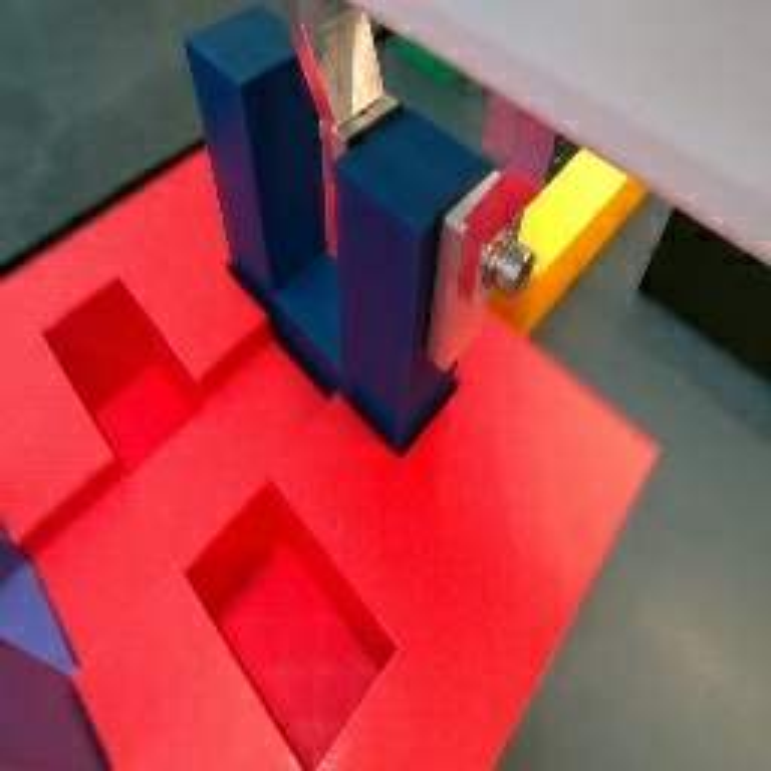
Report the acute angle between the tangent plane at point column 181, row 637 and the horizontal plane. 1 degree
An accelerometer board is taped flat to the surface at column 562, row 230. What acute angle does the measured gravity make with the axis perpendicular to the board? 2 degrees
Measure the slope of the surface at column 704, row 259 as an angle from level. 89 degrees
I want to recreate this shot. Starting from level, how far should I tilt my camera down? 53 degrees
